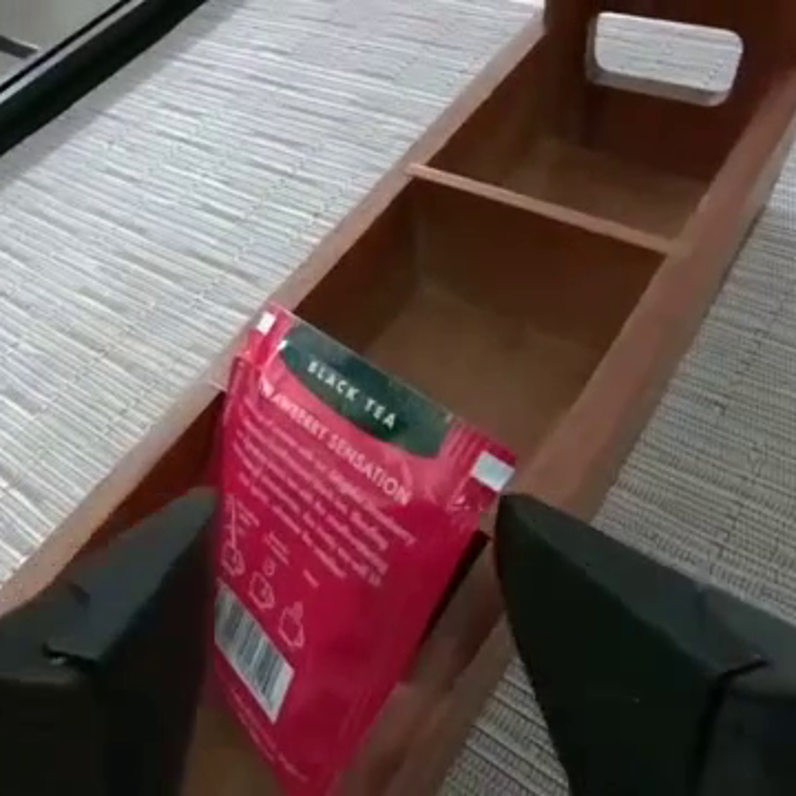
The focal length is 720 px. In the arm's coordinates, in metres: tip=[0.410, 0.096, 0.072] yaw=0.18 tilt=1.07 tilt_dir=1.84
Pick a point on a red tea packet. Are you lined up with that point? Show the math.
Red tea packet: pixel (337, 578)
Spot straight below the gripper: (377, 547)
Gap right in the image ≈ -0.007 m
Gap up in the image ≈ -0.003 m
Image right, in the arm's axes = (cos(yaw), sin(yaw)) = (cos(0.18), sin(0.18)) = (0.984, 0.179)
Image up, in the arm's axes = (-sin(yaw), cos(yaw)) = (-0.179, 0.984)
Move = gap right × image right + gap up × image up = -0.007 × (0.984, 0.179) + (-0.003) × (-0.179, 0.984) = (-0.006, -0.004) m
Target = tip + move = (0.410, 0.096) + (-0.006, -0.004) = (0.404, 0.092) m
Distance to move = √((-0.006)² + (-0.004)²) = 0.007 m
Lined up (within 0.02 m)? 0.007 < 0.02, so yes
